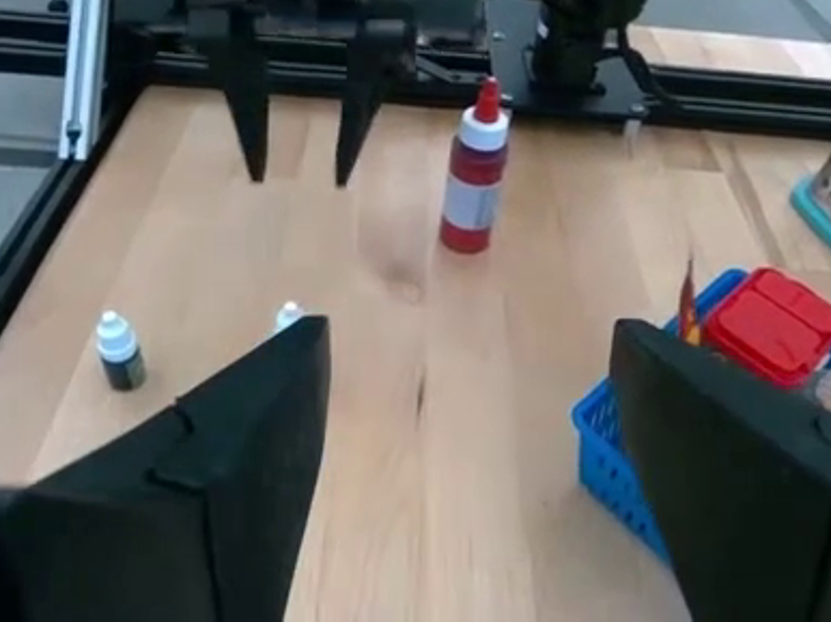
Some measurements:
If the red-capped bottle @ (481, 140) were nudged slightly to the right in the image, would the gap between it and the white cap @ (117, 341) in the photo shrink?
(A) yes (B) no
(B)
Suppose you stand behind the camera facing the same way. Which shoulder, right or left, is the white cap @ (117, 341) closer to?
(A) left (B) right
(A)
